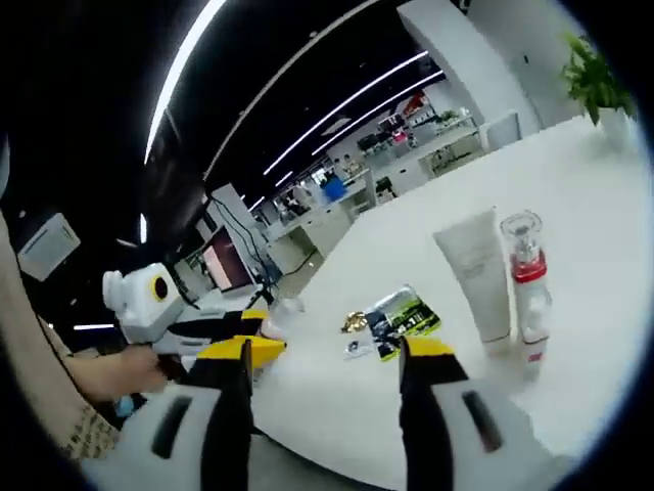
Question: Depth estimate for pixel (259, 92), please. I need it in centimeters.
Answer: Roughly 231.6 centimeters from the viewpoint.

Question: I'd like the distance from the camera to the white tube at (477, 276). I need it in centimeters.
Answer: It's about 15.7 centimeters away.

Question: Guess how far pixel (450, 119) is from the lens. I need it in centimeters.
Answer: Somewhere near 363.2 centimeters.

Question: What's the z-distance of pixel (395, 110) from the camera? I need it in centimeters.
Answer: It's 449.6 centimeters away.

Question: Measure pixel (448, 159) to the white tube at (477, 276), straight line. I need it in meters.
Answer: Around 4.623 meters.

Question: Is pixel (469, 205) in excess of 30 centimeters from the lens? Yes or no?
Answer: Yes.

